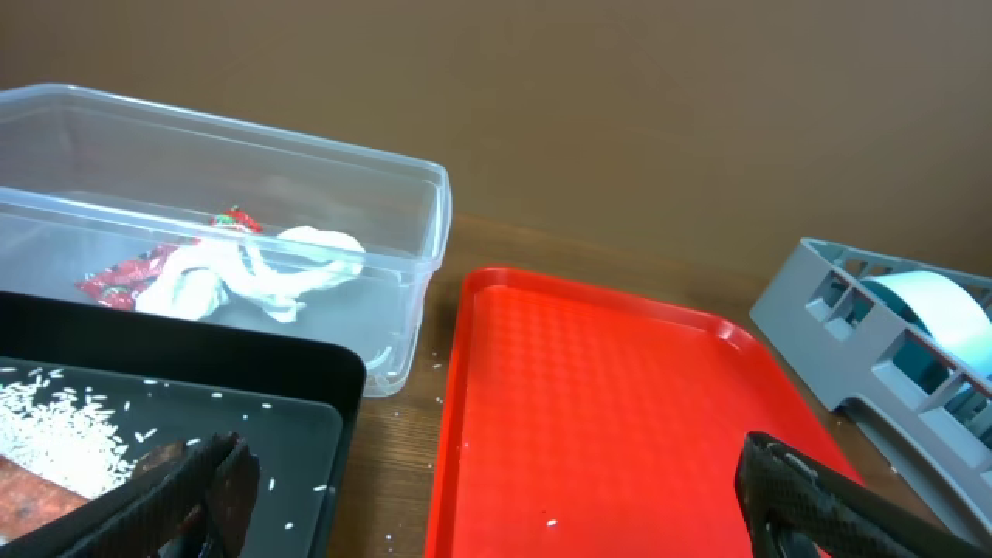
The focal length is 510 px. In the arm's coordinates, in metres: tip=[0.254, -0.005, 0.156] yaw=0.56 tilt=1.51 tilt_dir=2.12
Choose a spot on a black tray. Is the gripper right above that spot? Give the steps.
Black tray: pixel (233, 372)
Spot straight below the gripper: below the picture
Error right in the picture ≈ -0.123 m
Error up in the picture ≈ 0.164 m
Picture right, in the arm's axes = (cos(yaw), sin(yaw)) = (cos(0.56), sin(0.56)) = (0.847, 0.531)
Picture up, in the arm's axes = (-sin(yaw), cos(yaw)) = (-0.531, 0.847)
Move = error right × picture right + error up × picture up = -0.123 × (0.847, 0.531) + 0.164 × (-0.531, 0.847) = (-0.191, 0.074) m
New position = tip + move = (0.254, -0.005) + (-0.191, 0.074) = (0.063, 0.069) m
Length of the move = √((-0.191)² + 0.074²) = 0.205 m
Lined up (within 0.02 m)? 0.205 ≥ 0.02, so no
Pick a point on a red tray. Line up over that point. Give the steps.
Red tray: pixel (603, 405)
Spot straight below the gripper: below the picture
Error right in the picture ≈ 0.124 m
Error up in the picture ≈ 0.214 m
Picture right, in the arm's axes = (cos(yaw), sin(yaw)) = (cos(0.56), sin(0.56)) = (0.847, 0.531)
Picture up, in the arm's axes = (-sin(yaw), cos(yaw)) = (-0.531, 0.847)
Move = error right × picture right + error up × picture up = 0.124 × (0.847, 0.531) + 0.214 × (-0.531, 0.847) = (-0.009, 0.247) m
New position = tip + move = (0.254, -0.005) + (-0.009, 0.247) = (0.245, 0.242) m
Length of the move = √((-0.009)² + 0.247²) = 0.247 m
Lined up to begin with (within 0.02 m)? 0.247 ≥ 0.02, so no
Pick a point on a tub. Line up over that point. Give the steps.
Tub: pixel (402, 233)
Spot straight below the gripper: below the picture
Error right in the picture ≈ -0.056 m
Error up in the picture ≈ 0.349 m
Picture right, in the arm's axes = (cos(yaw), sin(yaw)) = (cos(0.56), sin(0.56)) = (0.847, 0.531)
Picture up, in the arm's axes = (-sin(yaw), cos(yaw)) = (-0.531, 0.847)
Move = error right × picture right + error up × picture up = -0.056 × (0.847, 0.531) + 0.349 × (-0.531, 0.847) = (-0.233, 0.266) m
New position = tip + move = (0.254, -0.005) + (-0.233, 0.266) = (0.021, 0.261) m
Length of the move = √((-0.233)² + 0.266²) = 0.354 m
Lined up to begin with (within 0.02 m)? 0.354 ≥ 0.02, so no
